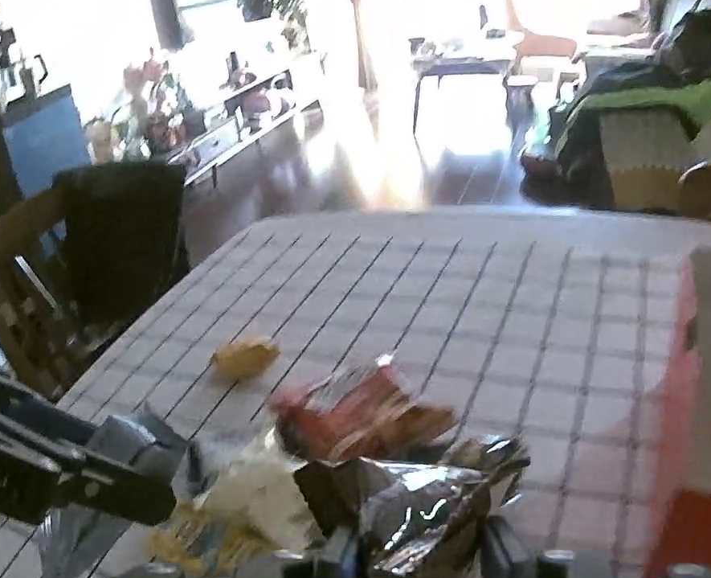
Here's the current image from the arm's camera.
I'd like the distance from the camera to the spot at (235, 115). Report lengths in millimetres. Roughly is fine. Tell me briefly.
I'd say 3445 mm.
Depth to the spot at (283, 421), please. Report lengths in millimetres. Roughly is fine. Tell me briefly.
That's 403 mm.
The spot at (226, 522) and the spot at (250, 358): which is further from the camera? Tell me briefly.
Farther: the spot at (250, 358)
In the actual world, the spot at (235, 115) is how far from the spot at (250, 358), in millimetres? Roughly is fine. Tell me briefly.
Around 3232 mm.
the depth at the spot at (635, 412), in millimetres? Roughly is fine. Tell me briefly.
The camera is 367 mm from the spot at (635, 412).
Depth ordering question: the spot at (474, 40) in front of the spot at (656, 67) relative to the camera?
no
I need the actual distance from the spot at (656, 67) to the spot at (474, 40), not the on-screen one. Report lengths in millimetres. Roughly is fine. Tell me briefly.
Just about 2073 mm.
